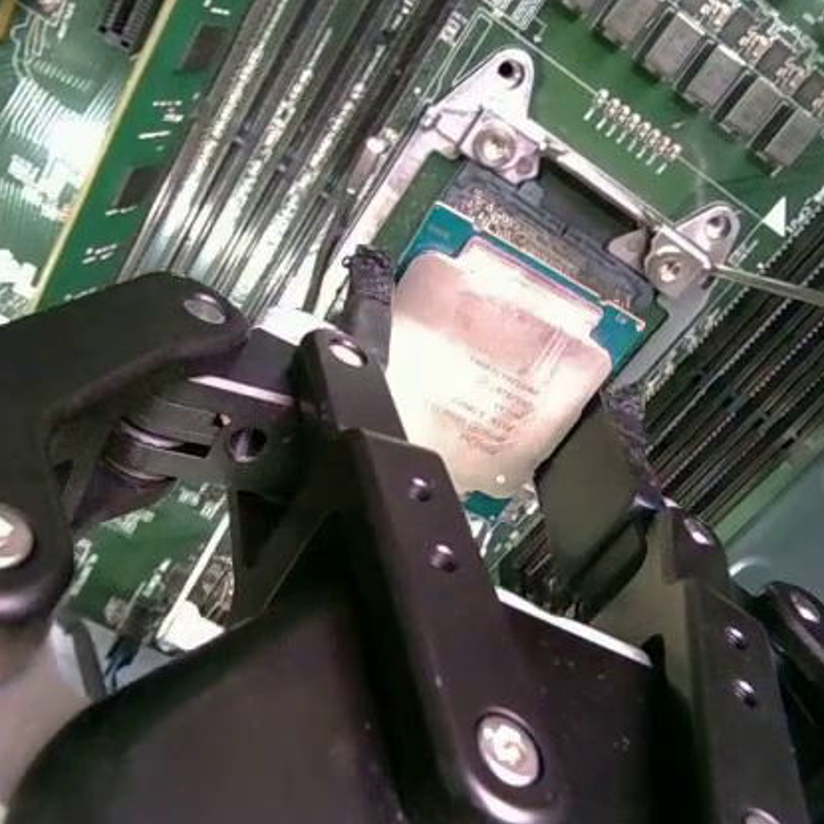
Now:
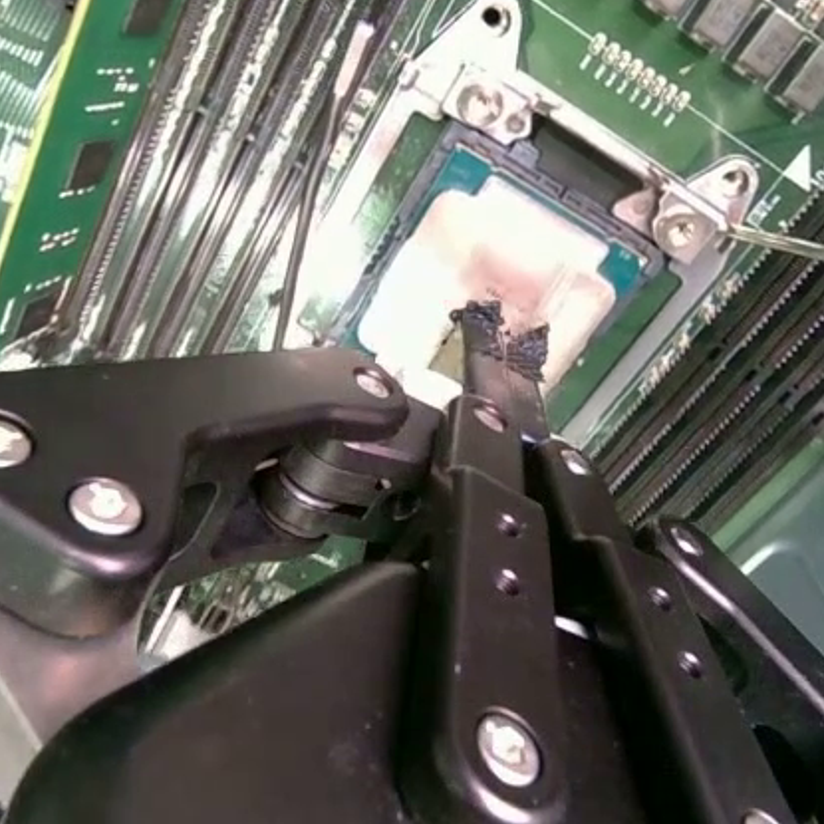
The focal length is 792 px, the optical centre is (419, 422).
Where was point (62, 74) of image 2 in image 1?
[123, 105]
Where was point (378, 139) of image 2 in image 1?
[398, 175]
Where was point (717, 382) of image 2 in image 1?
[697, 406]
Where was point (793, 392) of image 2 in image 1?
[765, 418]
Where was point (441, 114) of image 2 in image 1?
[458, 153]
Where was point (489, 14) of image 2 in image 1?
[504, 68]
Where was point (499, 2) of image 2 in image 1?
[514, 58]
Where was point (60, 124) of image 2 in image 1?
[116, 149]
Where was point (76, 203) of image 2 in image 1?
[118, 221]
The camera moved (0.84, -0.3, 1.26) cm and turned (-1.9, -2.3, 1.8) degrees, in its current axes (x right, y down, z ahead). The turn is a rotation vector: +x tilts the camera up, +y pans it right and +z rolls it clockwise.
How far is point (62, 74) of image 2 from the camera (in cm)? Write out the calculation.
In image 1: (123, 105)
Lens distortion: small
Without the rotation = (123, 105) rotated by (1.9, 2.3, -1.8) degrees = (145, 88)
Disparity in x = 145 − 62 = 83 px
Pixels from centre = 145 − 419 = -274 px
Depth = (focal length × move right − pixels from centre × move ahead) / disparity = (792 × 0.84 − (-274) × 1.26) / 83 = (665.28 − (-345.24)) / 83 = 1010.52 / 83 = 12.2 cm
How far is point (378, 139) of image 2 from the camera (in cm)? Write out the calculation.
In image 1: (398, 175)
Lens distortion: small
Without the rotation = (398, 175) rotated by (1.9, 2.3, -1.8) degrees = (421, 146)
Disparity in x = 421 − 378 = 43 px
Pixels from centre = 421 − 419 = 2 px
Depth = (focal length × move right − pixels from centre × move ahead) / disparity = (792 × 0.84 − 2 × 1.26) / 43 = (665.28 − 2.52) / 43 = 662.76 / 43 = 15.4 cm
